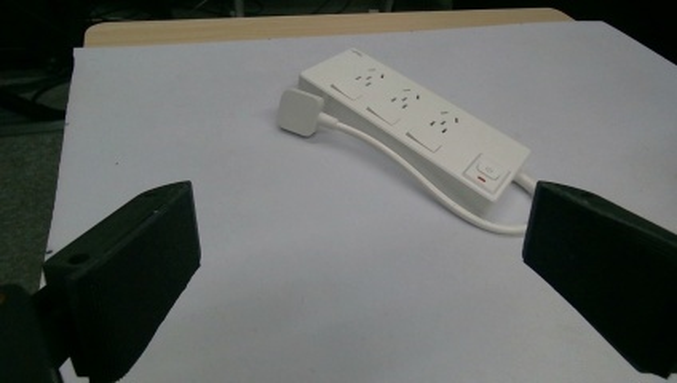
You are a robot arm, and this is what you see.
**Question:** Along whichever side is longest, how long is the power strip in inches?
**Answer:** 8.3 in

